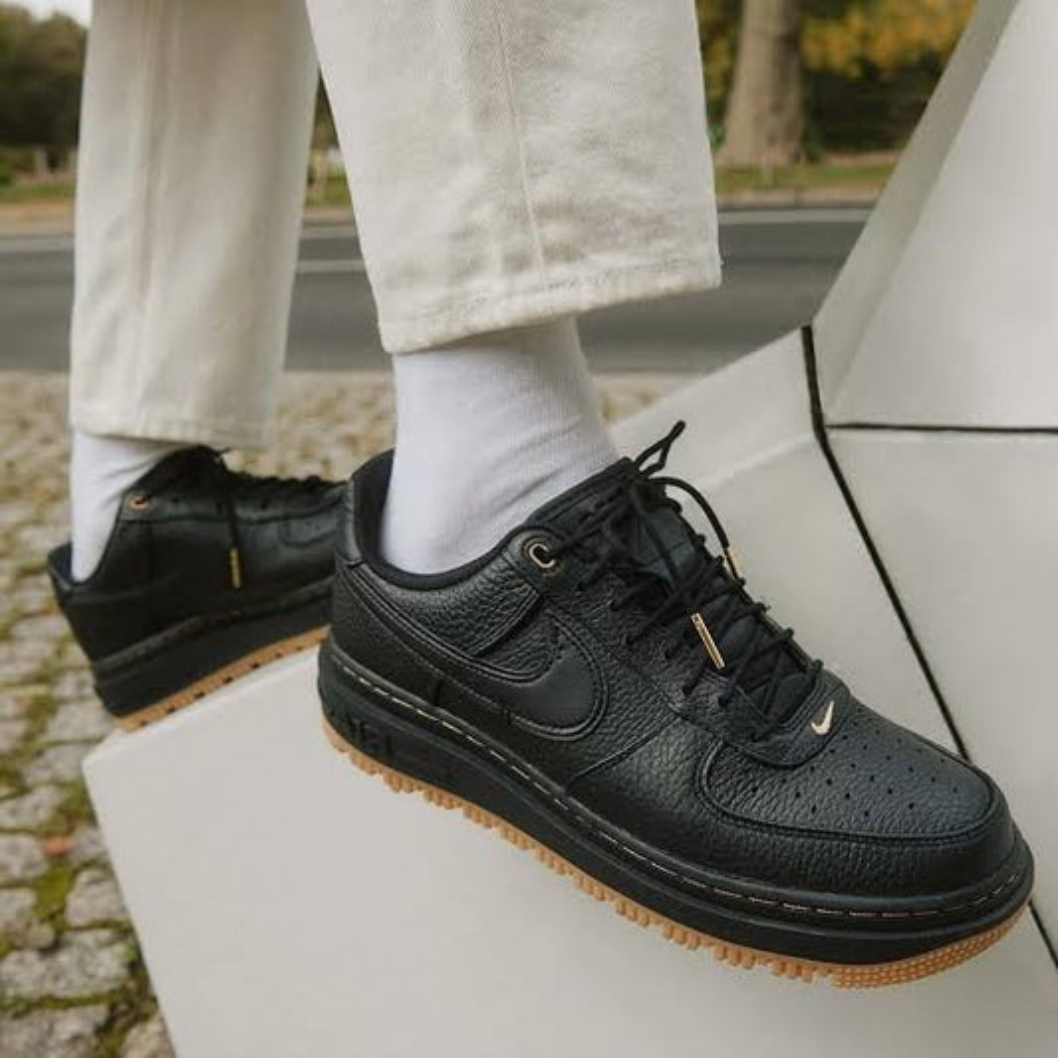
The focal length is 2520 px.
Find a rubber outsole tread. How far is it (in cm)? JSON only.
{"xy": [669, 927], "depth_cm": 93.9}
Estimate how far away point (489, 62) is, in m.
0.859
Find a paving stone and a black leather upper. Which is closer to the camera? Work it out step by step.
Paving stone: at (78, 723), depth ≈ 187.5 cm
Black leather upper: at (654, 725), depth ≈ 93.4 cm
Compare the depths: 93.4 < 187.5
Closer to the camera: black leather upper
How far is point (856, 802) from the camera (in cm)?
91.3
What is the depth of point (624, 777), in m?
0.935
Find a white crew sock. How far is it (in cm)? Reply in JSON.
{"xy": [487, 441], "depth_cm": 93.9}
